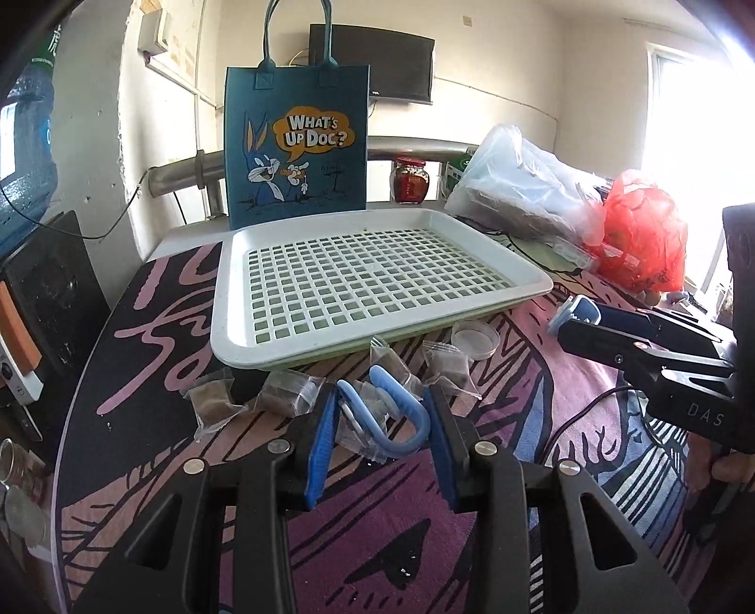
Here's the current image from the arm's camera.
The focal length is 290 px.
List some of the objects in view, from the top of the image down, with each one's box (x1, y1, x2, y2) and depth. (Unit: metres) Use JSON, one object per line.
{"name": "teal tote bag", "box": [224, 0, 369, 230], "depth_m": 0.419}
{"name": "white plastic bag", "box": [445, 124, 606, 245], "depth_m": 0.473}
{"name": "glass jar", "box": [390, 157, 429, 204], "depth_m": 0.570}
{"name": "white plastic basket tray", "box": [211, 209, 553, 369], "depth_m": 0.265}
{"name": "small clear plastic packet", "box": [370, 337, 423, 399], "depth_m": 0.181}
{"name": "small clear plastic packet", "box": [422, 341, 482, 400], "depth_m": 0.187}
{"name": "small clear plastic packet", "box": [180, 367, 247, 441], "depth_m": 0.156}
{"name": "small clear plastic packet", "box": [254, 369, 326, 418], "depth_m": 0.163}

